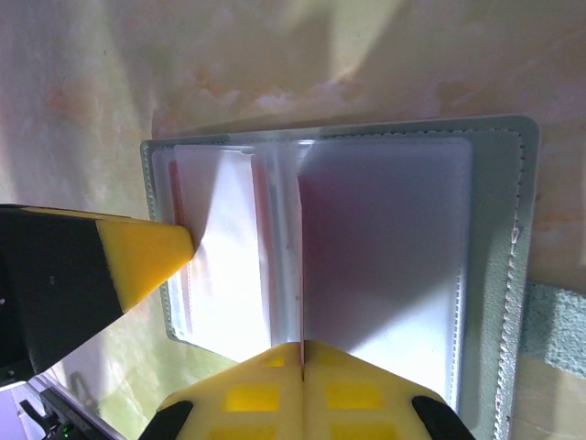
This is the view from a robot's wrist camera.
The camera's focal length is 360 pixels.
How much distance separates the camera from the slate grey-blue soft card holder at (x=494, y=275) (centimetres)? ~9.3 cm
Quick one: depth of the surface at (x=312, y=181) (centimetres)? ~11.8 cm
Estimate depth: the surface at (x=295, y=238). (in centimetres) ~12.7 cm
